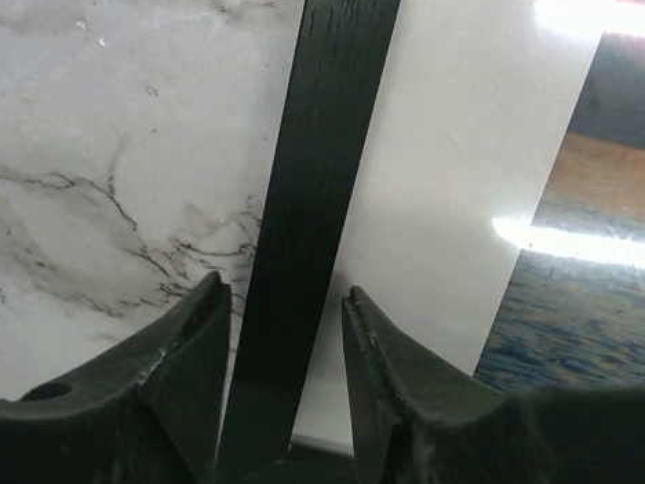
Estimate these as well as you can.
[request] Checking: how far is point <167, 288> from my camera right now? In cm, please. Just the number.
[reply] 16.6
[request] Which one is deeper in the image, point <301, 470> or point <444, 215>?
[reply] point <301, 470>
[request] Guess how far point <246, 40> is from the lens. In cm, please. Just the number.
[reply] 13.8
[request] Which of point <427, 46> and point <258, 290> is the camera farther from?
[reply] point <258, 290>
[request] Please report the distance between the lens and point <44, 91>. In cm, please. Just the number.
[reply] 14.8
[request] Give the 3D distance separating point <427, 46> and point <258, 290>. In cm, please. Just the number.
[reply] 7.8
